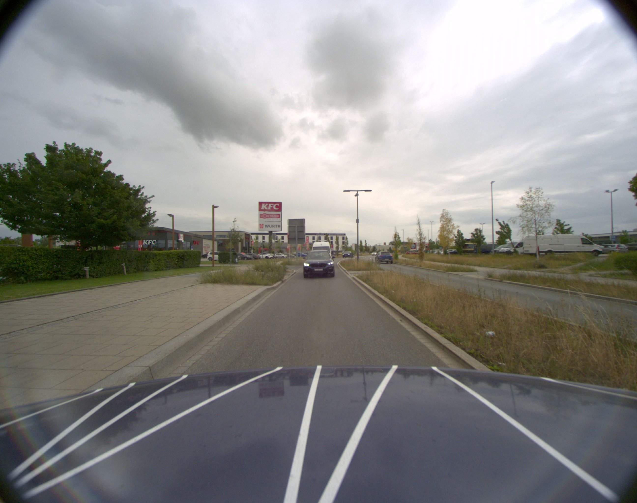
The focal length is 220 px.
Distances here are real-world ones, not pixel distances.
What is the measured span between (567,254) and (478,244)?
1046cm

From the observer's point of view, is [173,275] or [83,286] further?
[173,275]

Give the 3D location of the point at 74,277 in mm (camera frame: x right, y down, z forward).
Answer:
(-11278, 1070, 10272)

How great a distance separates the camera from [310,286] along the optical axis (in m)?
11.0

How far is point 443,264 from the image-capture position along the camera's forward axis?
2618 centimetres

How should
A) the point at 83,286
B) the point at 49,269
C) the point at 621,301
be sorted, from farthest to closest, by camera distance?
the point at 49,269, the point at 83,286, the point at 621,301

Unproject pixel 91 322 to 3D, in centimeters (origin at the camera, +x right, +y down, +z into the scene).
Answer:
(-479, 144, 469)

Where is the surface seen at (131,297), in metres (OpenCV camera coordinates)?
(-6.13, 1.40, 7.27)

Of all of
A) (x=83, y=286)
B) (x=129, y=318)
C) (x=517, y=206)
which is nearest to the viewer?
(x=129, y=318)

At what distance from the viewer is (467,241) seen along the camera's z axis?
40703 millimetres

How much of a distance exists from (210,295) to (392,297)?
20.3 ft

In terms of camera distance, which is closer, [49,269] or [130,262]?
[49,269]

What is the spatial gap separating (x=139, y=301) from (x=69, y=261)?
6.66 m

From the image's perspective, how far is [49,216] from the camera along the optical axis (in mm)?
9029

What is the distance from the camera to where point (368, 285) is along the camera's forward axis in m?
9.63

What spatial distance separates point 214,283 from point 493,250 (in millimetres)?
36059

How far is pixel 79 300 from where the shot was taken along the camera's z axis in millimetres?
6609

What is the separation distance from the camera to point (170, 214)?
2707 cm

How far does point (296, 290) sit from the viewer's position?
388 inches

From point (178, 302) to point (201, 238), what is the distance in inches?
2427

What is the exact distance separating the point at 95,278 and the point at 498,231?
36632 millimetres

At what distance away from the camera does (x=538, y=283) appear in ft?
32.2

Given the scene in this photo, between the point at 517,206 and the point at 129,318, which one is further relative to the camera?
the point at 517,206
